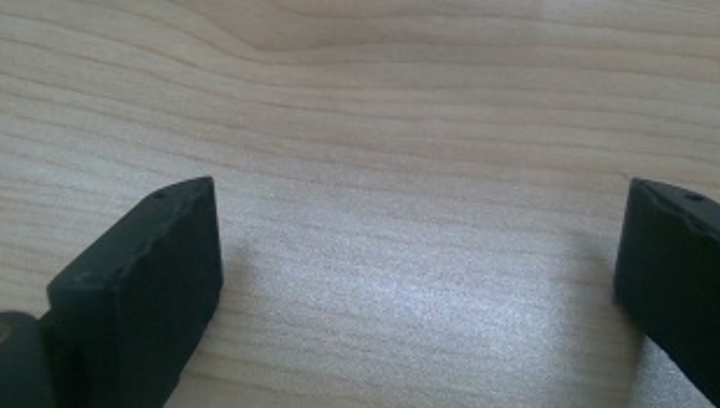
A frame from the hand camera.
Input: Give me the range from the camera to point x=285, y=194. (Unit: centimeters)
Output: Close to 11.4 cm.
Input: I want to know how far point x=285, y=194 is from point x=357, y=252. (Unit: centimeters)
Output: Around 2.1 cm, point to point.
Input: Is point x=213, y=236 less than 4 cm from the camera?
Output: No
